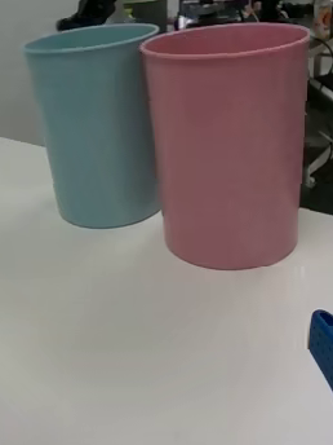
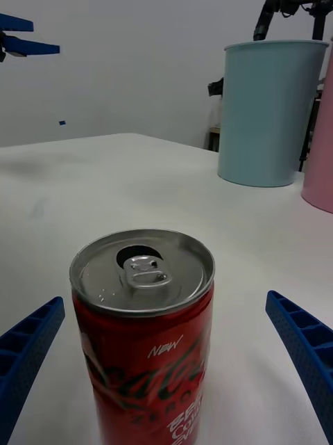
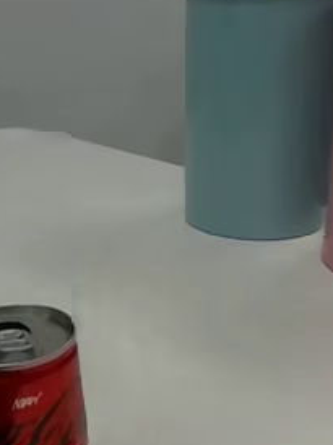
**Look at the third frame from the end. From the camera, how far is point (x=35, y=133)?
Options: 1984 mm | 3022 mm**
1984 mm

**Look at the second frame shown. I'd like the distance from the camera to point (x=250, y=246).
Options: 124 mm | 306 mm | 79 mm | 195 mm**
306 mm

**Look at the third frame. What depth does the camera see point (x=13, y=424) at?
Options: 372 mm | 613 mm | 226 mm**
226 mm

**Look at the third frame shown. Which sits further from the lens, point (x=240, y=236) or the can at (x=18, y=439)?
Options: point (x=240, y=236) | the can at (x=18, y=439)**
point (x=240, y=236)

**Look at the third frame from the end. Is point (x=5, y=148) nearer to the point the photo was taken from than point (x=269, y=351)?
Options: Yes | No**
No

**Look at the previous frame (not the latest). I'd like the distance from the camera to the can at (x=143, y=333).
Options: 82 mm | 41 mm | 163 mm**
82 mm

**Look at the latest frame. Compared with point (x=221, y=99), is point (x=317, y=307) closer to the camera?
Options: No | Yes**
Yes

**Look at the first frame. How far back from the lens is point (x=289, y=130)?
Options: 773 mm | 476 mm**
476 mm

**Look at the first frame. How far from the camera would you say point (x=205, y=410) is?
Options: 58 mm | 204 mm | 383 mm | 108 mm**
383 mm

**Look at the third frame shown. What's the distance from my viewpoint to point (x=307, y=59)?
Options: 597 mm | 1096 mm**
597 mm

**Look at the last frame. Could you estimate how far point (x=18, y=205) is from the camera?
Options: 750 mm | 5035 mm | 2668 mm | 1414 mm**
750 mm

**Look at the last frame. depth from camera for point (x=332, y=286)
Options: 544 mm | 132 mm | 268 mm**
544 mm

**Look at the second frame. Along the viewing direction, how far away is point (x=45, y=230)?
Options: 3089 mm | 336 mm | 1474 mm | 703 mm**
336 mm

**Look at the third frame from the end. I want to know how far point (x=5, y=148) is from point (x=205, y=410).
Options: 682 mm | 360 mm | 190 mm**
682 mm

